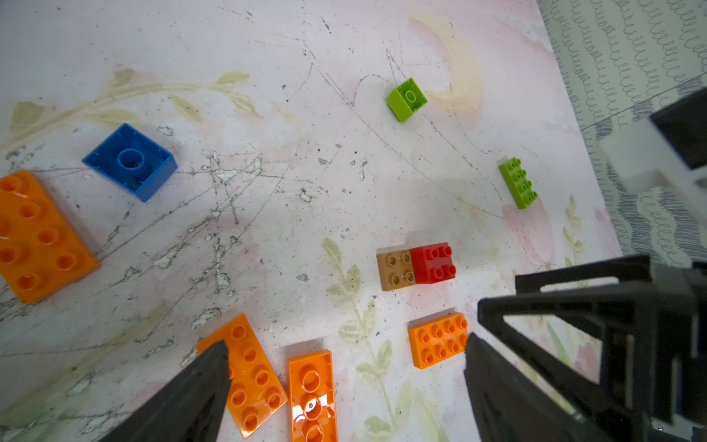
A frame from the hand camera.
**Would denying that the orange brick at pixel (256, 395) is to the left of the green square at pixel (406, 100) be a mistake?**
Yes

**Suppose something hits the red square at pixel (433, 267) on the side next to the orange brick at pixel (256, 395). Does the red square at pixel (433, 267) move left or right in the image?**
Right

